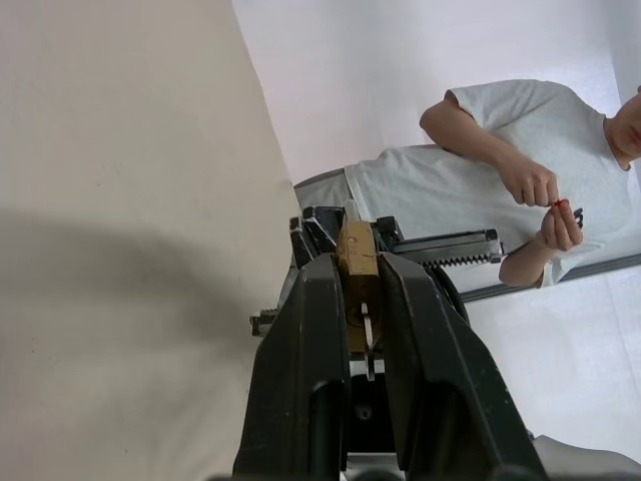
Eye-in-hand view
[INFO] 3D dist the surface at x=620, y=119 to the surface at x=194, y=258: 97.3 centimetres.
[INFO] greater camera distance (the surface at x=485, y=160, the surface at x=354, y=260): The surface at x=485, y=160.
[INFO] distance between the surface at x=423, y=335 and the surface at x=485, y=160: 87.1 centimetres.
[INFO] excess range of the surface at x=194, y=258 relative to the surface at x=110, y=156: 6.7 centimetres.
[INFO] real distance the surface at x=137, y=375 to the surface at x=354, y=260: 14.7 centimetres.
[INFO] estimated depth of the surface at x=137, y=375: 19.1 centimetres.
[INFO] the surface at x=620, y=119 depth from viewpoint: 84.6 centimetres.
